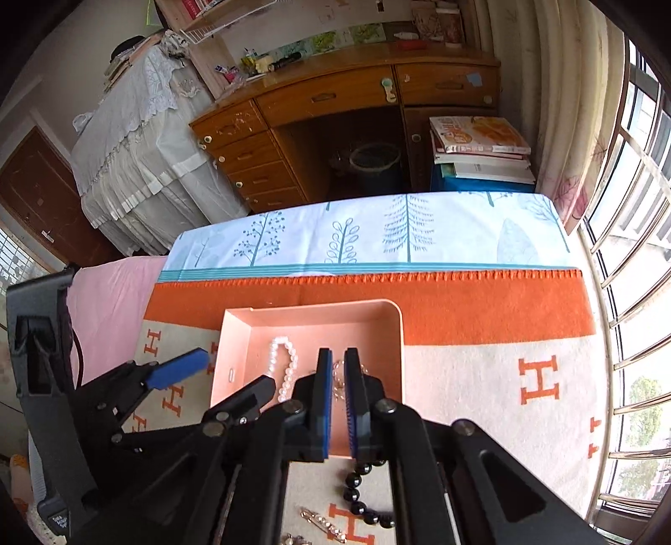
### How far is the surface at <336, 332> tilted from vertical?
86 degrees

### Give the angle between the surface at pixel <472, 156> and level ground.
86 degrees

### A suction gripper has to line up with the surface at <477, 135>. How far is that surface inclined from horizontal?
1 degree

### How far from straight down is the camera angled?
36 degrees

